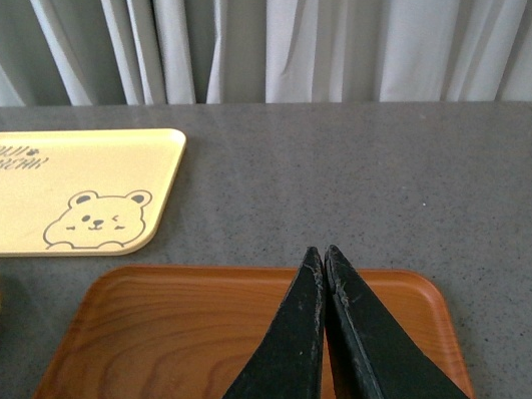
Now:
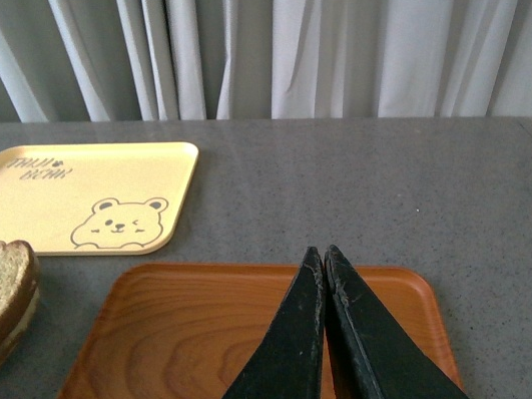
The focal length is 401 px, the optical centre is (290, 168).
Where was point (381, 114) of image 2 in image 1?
[383, 98]
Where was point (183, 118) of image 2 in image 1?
[171, 102]
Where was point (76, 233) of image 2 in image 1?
[50, 230]
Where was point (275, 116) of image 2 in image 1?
[269, 100]
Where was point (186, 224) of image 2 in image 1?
[171, 220]
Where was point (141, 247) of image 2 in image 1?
[121, 246]
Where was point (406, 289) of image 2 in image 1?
[413, 294]
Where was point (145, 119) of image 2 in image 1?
[130, 103]
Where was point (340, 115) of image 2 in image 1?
[339, 99]
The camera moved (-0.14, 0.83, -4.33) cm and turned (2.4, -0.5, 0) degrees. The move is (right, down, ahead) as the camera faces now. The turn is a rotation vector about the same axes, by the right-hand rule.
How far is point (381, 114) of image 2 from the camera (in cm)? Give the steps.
Match in image 1: (383, 98)
Lens distortion: small
Without the rotation = (383, 98) rotated by (-2.4, 0.5, 0) degrees = (386, 115)
Shift in x = 386 - 381 = 5 px, too small to triangulate
Depth: about 68.9 cm
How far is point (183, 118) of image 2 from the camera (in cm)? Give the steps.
Match in image 1: (171, 102)
Lens distortion: small
Without the rotation = (171, 102) rotated by (-2.4, 0.5, 0) degrees = (175, 119)
Shift in x = 175 - 183 = -8 px, too small to triangulate
Depth: about 70.0 cm
